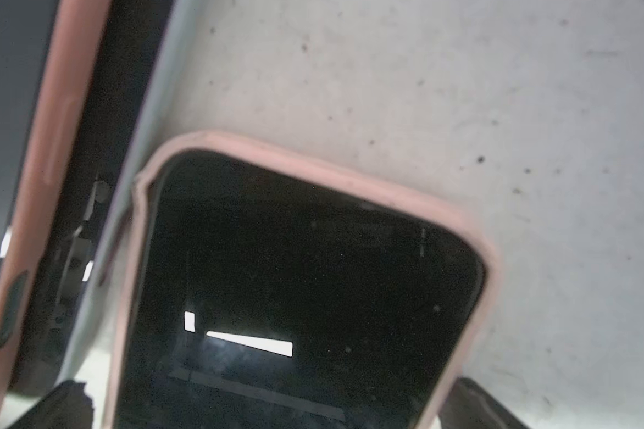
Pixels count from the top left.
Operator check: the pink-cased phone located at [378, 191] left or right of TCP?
The pink-cased phone located at [378, 191]? right.

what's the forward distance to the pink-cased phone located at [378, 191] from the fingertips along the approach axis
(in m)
About 0.005 m, forward only.

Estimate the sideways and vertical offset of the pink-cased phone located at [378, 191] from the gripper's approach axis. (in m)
Move the gripper 0.023 m right and 0.049 m up.

